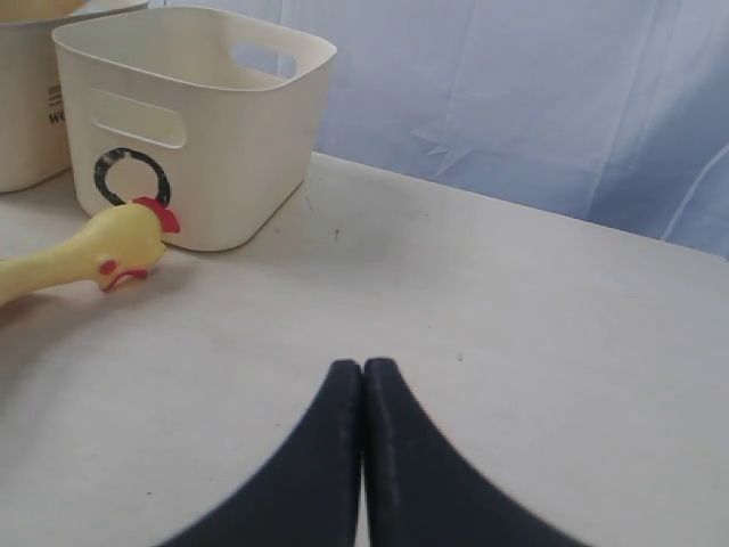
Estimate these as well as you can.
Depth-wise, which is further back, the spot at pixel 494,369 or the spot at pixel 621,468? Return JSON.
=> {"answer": "spot at pixel 494,369"}
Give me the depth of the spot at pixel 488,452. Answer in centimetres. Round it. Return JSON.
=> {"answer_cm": 34}
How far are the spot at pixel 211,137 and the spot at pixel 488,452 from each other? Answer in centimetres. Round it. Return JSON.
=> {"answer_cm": 28}
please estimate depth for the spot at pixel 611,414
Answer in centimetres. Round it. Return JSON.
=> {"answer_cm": 39}
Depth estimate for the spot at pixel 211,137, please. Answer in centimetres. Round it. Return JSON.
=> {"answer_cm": 40}
